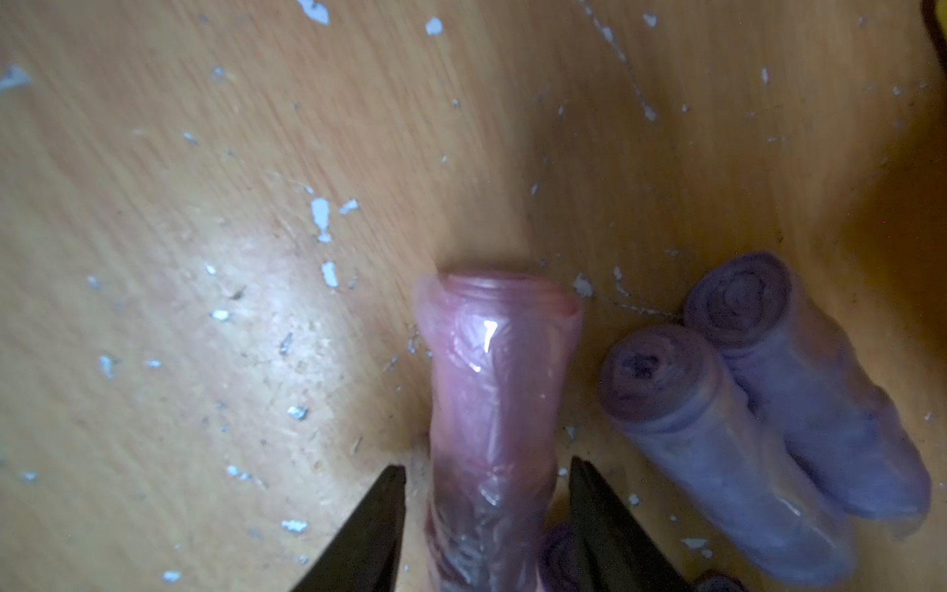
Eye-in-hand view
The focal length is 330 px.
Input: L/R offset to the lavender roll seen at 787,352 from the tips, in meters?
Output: Should be 0.086m right.
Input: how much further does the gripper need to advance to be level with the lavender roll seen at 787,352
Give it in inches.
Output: The lavender roll seen at 787,352 is 0.6in ahead.
